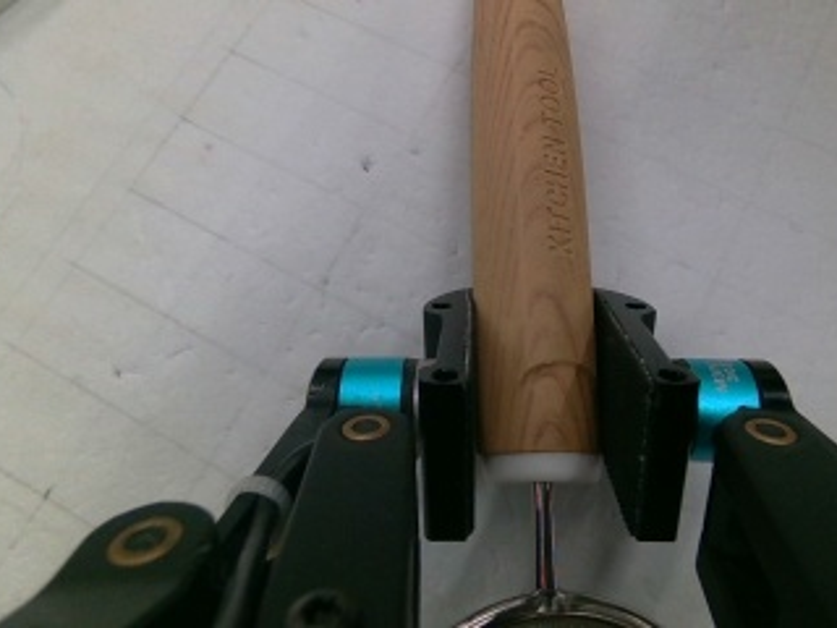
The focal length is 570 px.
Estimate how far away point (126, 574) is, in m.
0.050
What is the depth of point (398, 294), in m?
0.116
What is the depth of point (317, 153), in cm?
12.4
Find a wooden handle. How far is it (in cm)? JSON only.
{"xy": [534, 296], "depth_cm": 8.1}
